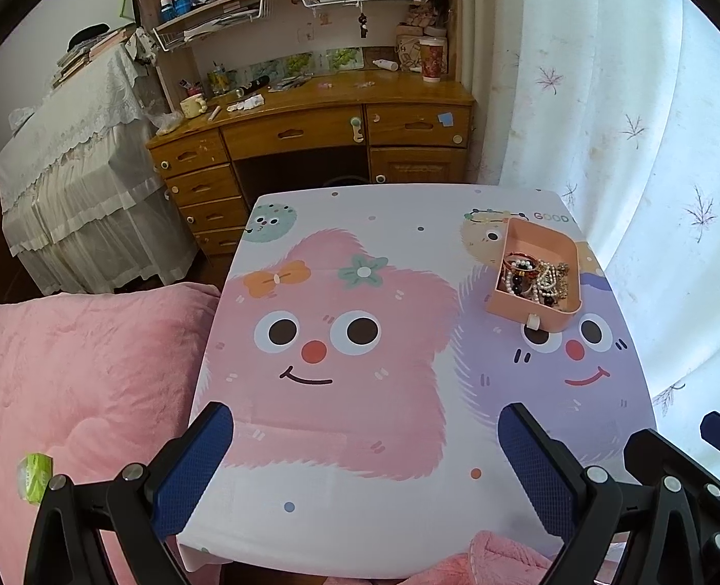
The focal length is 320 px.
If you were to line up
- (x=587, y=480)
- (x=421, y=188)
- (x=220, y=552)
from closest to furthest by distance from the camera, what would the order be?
(x=587, y=480) < (x=220, y=552) < (x=421, y=188)

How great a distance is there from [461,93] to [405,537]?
1139 mm

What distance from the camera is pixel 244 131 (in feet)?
3.051

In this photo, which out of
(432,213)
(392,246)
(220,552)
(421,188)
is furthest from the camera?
(421,188)

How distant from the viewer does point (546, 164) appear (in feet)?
1.972

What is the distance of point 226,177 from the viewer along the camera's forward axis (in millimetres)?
1080

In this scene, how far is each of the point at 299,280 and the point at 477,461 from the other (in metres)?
0.360

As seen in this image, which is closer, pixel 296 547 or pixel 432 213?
pixel 296 547

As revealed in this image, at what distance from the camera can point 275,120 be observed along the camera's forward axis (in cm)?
90.3

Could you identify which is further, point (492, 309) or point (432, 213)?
point (432, 213)

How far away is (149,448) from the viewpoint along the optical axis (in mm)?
472

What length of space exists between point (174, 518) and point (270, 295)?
1.418 feet

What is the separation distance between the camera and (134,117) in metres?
0.894

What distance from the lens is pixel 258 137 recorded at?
0.954 m

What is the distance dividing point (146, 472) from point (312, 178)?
1.543m

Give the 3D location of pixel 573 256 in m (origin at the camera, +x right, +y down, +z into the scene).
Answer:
(0.347, -0.066, 0.428)

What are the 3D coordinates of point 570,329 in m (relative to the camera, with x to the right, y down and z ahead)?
(0.312, 0.049, 0.390)

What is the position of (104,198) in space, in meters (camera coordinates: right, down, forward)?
(-1.082, -0.427, 0.975)

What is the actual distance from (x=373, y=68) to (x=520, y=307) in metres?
1.277

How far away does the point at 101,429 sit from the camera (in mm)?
472

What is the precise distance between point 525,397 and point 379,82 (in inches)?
43.18

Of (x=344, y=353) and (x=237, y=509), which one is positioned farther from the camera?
(x=344, y=353)

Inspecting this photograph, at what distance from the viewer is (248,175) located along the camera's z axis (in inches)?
44.71
